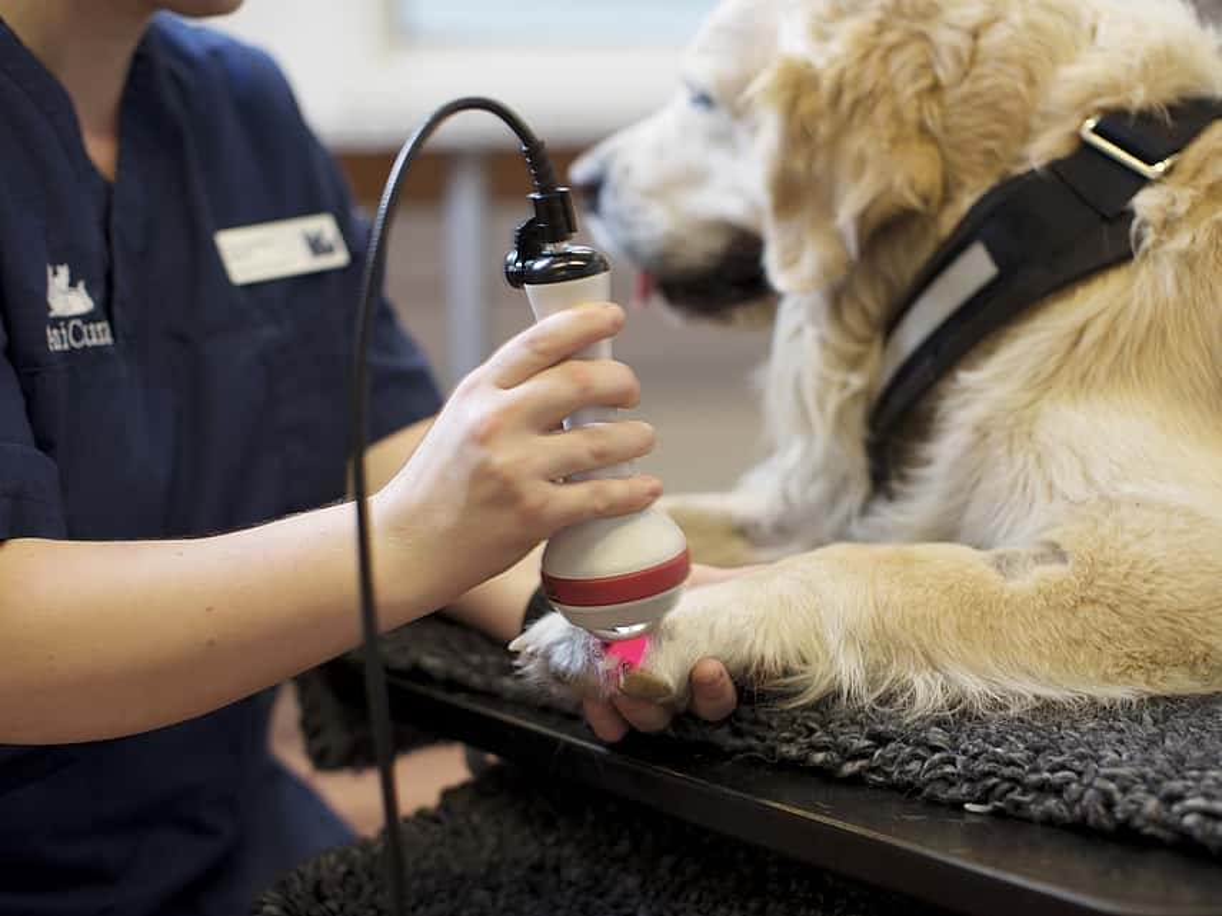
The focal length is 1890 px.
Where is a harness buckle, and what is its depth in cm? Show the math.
Location: (1124, 153)
Edge pixels: (1079, 129), (1164, 175)
Span in the image = sqrt((1164 - 1079)**2 + (175 - 129)**2) = 97 px
Actual span ~ 5.3 cm
Depth = focal length * actual span / span in the image = 1890 * 5.3 / 97 = 103.3 cm
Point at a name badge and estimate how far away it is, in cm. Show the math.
Location: (282, 249)
Edge pixels: (220, 256), (343, 242)
Span in the image = sqrt((343 - 220)**2 + (256 - 242)**2) = 124 px
Actual span ~ 7.7 cm
Depth = focal length * actual span / span in the image = 1890 * 7.7 / 124 = 117.4 cm
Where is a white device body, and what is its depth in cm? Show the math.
Location: (608, 536)
Edge pixels: (570, 282), (628, 636)
Span in the image = sqrt((628 - 570)**2 + (636 - 282)**2) = 359 px
Actual span ~ 15.6 cm
Depth = focal length * actual span / span in the image = 1890 * 15.6 / 359 = 82.1 cm
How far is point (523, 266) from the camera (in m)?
0.82
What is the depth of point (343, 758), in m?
1.14
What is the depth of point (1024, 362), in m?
1.04
